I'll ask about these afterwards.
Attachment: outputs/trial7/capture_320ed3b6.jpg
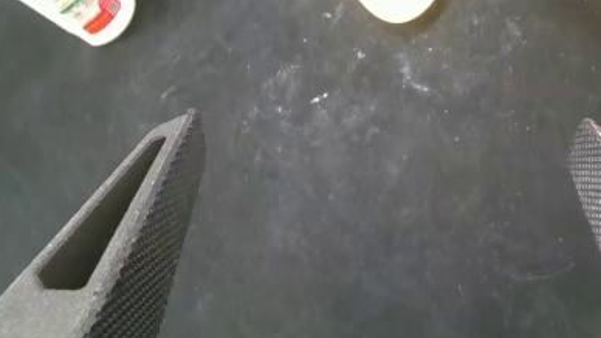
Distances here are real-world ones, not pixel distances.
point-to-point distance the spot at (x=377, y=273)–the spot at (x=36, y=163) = 25.4 cm
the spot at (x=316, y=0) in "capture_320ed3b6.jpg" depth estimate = 32.1 cm
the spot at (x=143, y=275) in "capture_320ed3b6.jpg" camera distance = 9.4 cm
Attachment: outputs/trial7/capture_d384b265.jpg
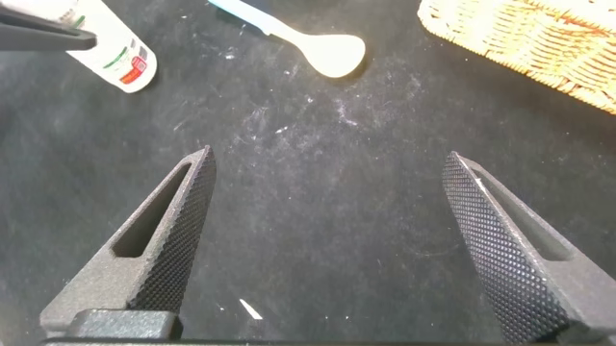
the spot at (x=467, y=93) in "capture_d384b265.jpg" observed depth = 23.9 cm
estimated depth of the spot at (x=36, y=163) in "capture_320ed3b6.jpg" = 36.9 cm
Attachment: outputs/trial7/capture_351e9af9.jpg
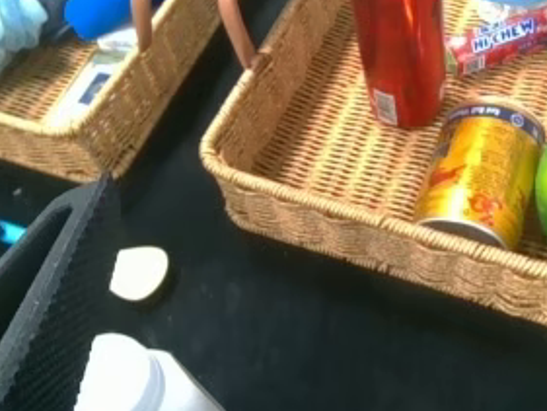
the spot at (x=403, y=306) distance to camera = 39.8 cm
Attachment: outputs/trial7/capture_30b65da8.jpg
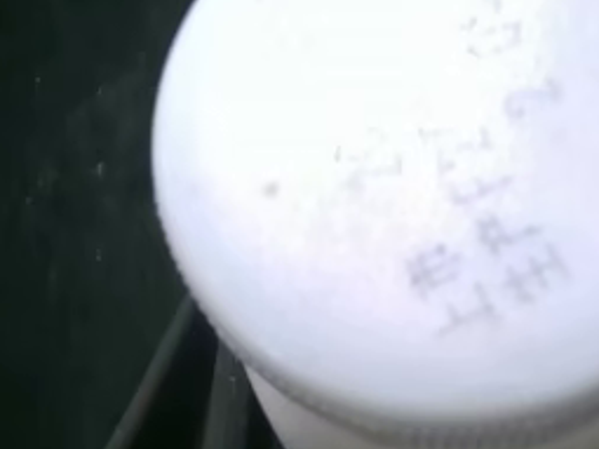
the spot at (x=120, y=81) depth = 23.8 cm
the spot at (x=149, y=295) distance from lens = 21.4 cm
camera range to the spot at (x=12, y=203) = 23.5 cm
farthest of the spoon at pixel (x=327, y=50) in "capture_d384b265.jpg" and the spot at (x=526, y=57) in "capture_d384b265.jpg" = the spoon at pixel (x=327, y=50) in "capture_d384b265.jpg"
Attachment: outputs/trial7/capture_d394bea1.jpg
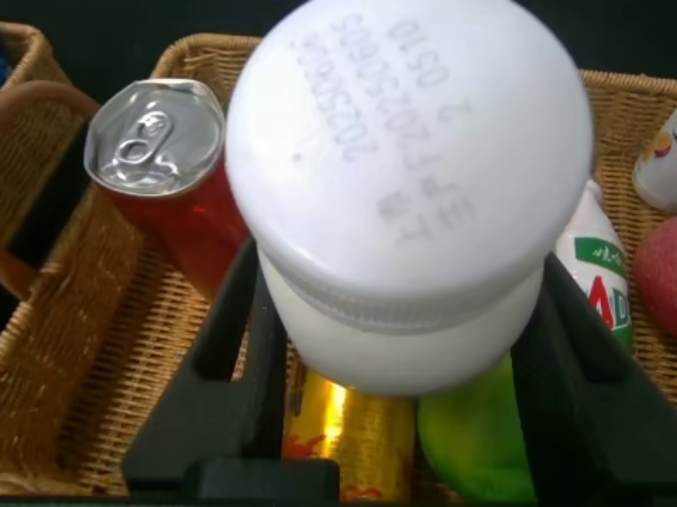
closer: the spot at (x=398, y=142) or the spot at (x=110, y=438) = the spot at (x=398, y=142)
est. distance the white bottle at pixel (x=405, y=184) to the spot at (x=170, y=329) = 26.2 cm
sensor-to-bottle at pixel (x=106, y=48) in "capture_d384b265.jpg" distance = 27.4 cm
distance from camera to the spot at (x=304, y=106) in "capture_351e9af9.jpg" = 49.9 cm
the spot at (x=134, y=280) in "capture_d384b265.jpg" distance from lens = 7.3 cm
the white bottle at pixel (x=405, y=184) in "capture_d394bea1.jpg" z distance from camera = 6.4 cm
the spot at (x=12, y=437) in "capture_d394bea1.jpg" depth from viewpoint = 22.9 cm
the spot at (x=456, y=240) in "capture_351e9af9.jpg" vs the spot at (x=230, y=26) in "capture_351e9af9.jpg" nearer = the spot at (x=456, y=240) in "capture_351e9af9.jpg"
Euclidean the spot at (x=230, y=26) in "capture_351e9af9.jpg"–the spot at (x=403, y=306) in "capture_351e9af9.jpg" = 21.7 cm
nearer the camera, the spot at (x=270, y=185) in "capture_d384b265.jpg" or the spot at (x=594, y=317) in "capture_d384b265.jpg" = the spot at (x=594, y=317) in "capture_d384b265.jpg"
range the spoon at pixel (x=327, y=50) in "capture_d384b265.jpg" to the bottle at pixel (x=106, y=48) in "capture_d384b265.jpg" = 19.6 cm
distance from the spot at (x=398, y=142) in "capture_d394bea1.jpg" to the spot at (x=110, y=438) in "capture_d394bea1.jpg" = 26.7 cm
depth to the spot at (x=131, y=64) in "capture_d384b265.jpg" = 30.1 cm
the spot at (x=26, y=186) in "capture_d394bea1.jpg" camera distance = 34.5 cm
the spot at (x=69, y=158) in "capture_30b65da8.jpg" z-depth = 23.4 cm
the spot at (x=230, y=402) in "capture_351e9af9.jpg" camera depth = 38.8 cm
